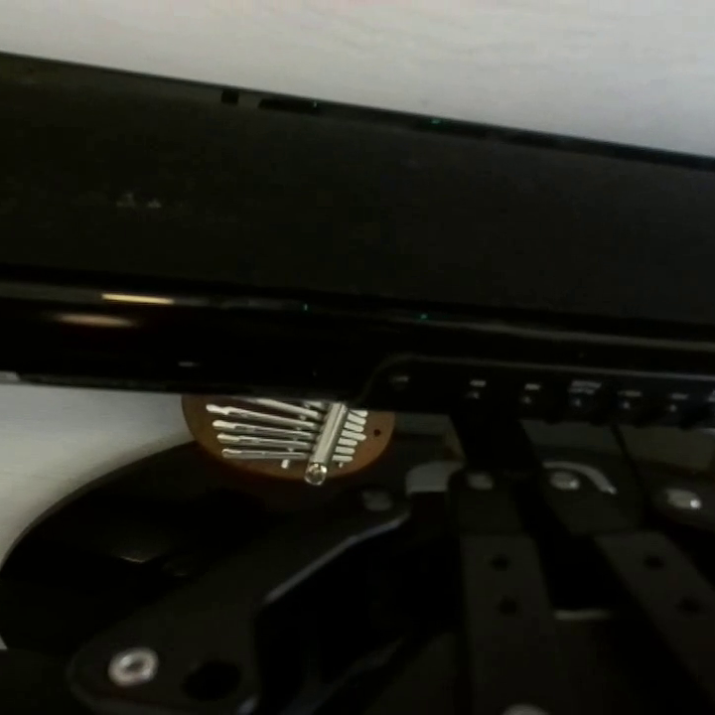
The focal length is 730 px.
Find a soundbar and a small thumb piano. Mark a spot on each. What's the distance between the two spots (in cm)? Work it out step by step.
Soundbar: pixel (268, 200), depth ≈ 15.5 cm
Small thumb piano: pixel (290, 441), depth ≈ 22.9 cm
Offset across the image ≈ 6.0 cm
Depth offset = 22.9 - 15.5 = 7.4 cm
Distance = √(offset across the image² + depth offset²) = √(6.0² + 7.4²) = 9.5 cm
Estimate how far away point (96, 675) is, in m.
0.083
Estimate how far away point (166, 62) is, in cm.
20.4
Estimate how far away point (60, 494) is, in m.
0.264
